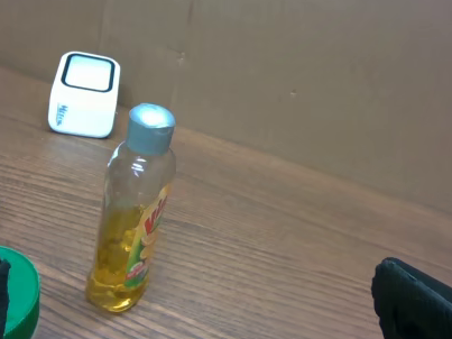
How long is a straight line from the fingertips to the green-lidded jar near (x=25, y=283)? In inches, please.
5.6 in
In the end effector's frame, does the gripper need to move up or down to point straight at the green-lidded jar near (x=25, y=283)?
down
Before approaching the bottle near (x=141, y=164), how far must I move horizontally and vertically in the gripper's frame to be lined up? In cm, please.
3.9 cm to the left, 4.2 cm down
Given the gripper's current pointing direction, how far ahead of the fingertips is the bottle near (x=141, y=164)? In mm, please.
139 mm
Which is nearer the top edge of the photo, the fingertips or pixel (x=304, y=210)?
pixel (x=304, y=210)
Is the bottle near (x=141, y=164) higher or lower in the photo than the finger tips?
higher
